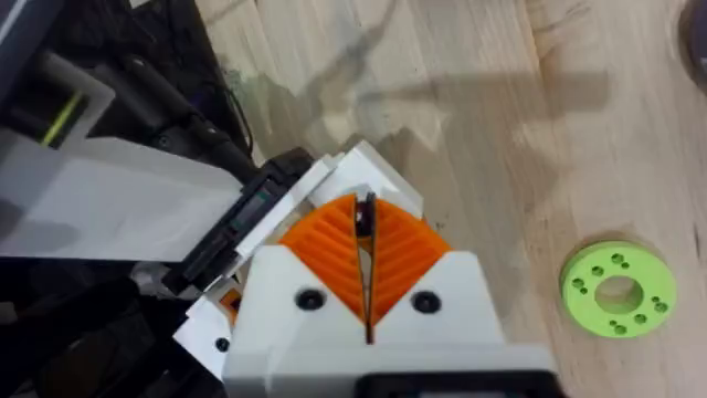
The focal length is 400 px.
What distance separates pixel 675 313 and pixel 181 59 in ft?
1.697

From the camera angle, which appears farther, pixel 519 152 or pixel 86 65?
pixel 519 152

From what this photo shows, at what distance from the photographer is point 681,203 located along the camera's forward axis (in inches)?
13.33

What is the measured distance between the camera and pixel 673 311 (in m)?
0.362

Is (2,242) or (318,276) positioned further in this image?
(2,242)

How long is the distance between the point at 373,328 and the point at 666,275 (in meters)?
0.344

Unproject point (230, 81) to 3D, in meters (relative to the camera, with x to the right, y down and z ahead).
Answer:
(-0.129, -0.113, 0.407)

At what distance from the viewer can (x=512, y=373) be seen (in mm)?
92

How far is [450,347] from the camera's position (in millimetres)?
101

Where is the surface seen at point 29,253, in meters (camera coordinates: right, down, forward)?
(-0.134, 0.025, 0.164)

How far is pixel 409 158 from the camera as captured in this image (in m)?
0.384

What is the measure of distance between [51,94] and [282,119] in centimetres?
28.8

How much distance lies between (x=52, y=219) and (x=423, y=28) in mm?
304

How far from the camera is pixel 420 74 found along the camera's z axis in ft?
1.190

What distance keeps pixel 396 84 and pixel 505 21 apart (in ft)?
0.340

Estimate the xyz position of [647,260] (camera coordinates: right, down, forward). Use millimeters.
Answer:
(243, 56, 339)

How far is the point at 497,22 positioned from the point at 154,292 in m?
1.379

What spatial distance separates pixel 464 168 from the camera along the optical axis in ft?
1.228

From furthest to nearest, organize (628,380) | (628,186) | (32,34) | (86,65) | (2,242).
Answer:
1. (628,380)
2. (628,186)
3. (86,65)
4. (2,242)
5. (32,34)

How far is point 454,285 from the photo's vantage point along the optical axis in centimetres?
12.2

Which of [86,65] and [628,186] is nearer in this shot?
[86,65]

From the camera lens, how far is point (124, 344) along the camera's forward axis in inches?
54.81

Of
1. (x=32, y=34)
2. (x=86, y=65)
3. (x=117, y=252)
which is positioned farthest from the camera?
(x=86, y=65)
